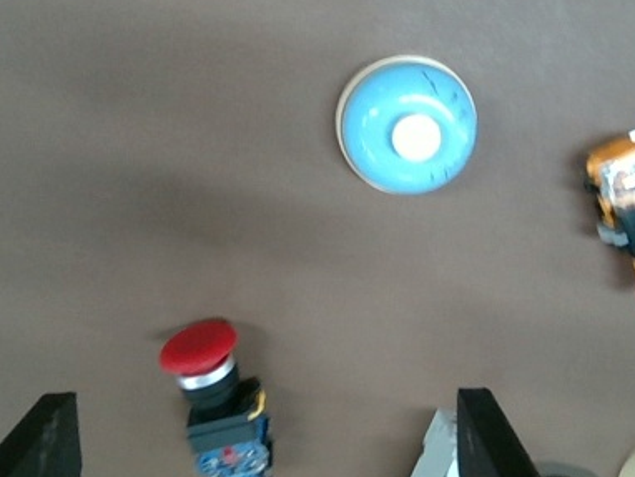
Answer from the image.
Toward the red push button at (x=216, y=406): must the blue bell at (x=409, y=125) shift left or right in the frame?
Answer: Left.
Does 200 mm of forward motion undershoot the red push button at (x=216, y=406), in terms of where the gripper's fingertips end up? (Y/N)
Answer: N.
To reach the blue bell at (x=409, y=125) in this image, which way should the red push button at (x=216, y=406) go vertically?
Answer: Up.
